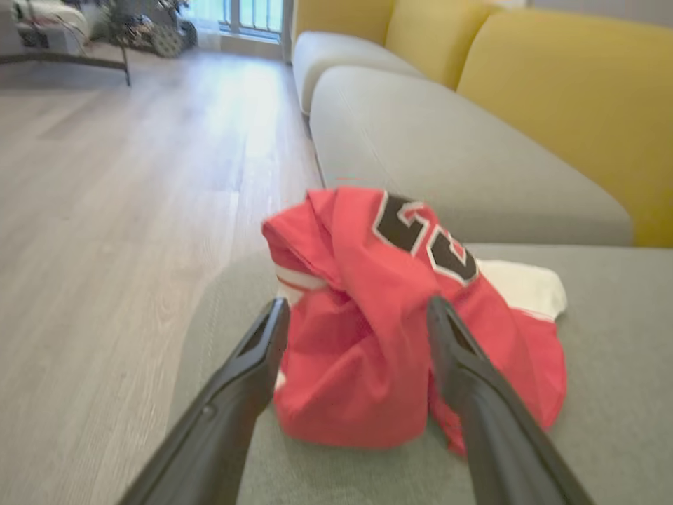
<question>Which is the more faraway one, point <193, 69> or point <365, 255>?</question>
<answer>I'd go with point <193, 69>.</answer>
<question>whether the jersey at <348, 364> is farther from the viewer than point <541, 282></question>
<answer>no</answer>
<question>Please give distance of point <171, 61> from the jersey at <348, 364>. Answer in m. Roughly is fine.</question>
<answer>Around 2.94 m, point to point.</answer>
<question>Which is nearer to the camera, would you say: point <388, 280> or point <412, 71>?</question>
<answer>Looks like point <388, 280>.</answer>
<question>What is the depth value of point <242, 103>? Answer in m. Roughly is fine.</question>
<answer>Approximately 1.96 m.</answer>
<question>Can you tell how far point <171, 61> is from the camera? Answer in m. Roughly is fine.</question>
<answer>Roughly 2.48 m from the viewpoint.</answer>
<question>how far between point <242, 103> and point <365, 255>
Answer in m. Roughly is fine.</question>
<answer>Around 2.05 m.</answer>
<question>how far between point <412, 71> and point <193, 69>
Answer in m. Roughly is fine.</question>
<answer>Estimated: 1.63 m.</answer>
